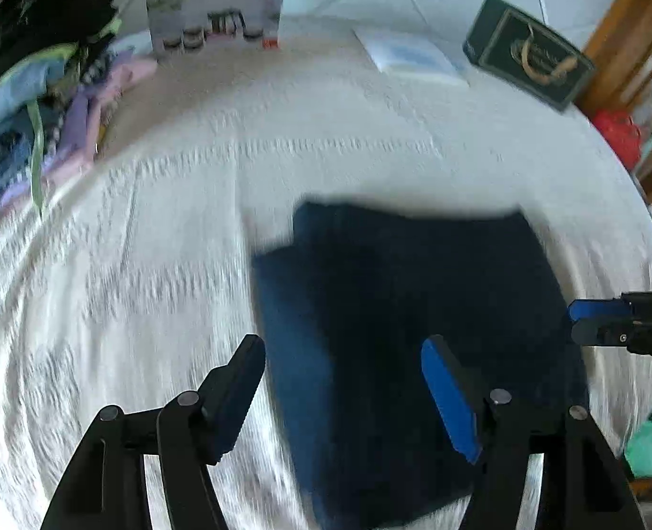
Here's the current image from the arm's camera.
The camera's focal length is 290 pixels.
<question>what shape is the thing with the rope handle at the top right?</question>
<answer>it's rectangular.</answer>
<question>Range to the dark navy folded garment @ (x=405, y=330) in cm?</question>
<answer>Maybe 18.4 centimeters.</answer>
<question>How much more remote from the camera is the surface at (x=186, y=116) than the surface at (x=244, y=484) in cm?</question>
<answer>Roughly 12.7 centimeters farther from the camera.</answer>
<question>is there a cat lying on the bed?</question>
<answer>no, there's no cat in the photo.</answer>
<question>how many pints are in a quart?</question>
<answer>two pints</answer>
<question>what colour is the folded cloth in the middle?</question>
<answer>it's a dark navy blue.</answer>
<question>closer one? the white bedspread @ (x=163, y=245) / the dark green box @ (x=527, y=52)</question>
<answer>The white bedspread, I think.</answer>
